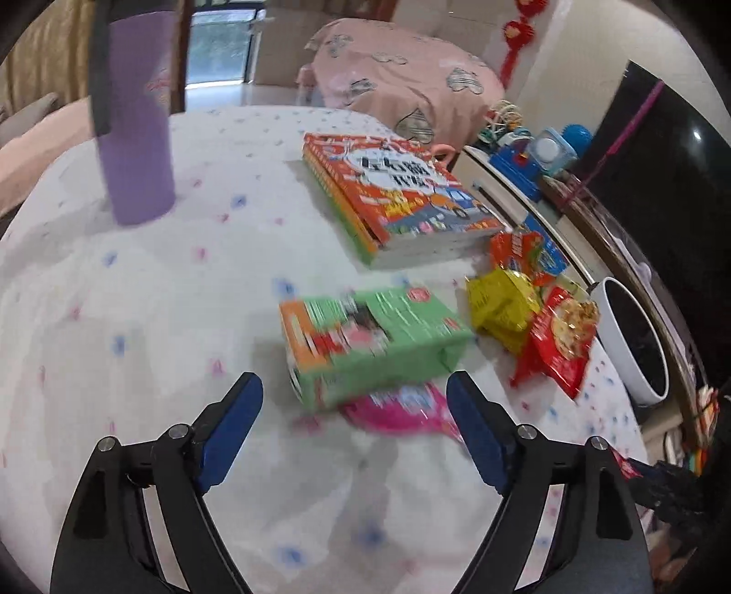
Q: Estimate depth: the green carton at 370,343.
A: It's 12.2 cm away.
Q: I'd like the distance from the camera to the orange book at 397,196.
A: Its depth is about 22.4 cm.
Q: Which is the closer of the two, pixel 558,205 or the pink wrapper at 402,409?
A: The pink wrapper at 402,409, I think.
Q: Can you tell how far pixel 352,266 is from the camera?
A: Its depth is about 20.0 cm.
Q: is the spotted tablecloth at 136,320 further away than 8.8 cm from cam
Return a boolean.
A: True
